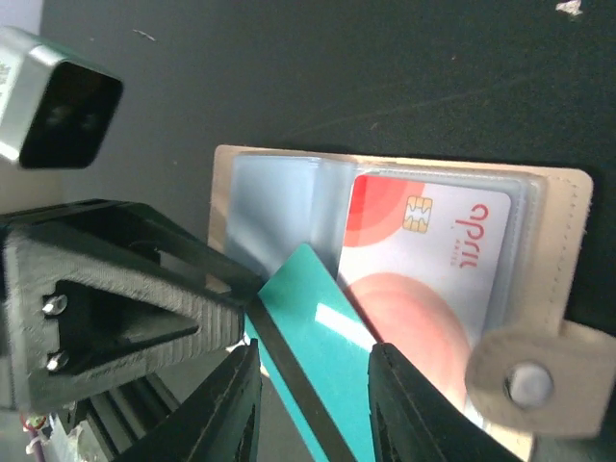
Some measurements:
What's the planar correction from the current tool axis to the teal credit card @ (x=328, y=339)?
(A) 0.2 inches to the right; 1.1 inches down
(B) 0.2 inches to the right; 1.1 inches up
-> A
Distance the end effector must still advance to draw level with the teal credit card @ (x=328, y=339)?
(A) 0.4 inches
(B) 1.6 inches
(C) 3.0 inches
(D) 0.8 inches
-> B
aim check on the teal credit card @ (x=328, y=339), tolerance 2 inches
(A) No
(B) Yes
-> B
